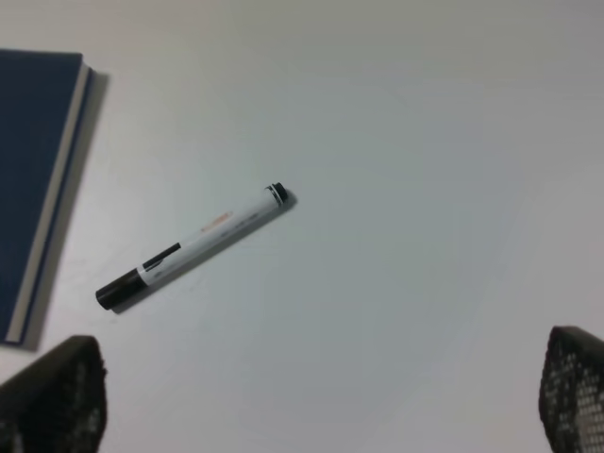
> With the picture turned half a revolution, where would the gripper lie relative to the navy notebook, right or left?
Left.
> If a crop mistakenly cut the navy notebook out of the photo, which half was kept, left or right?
Right.
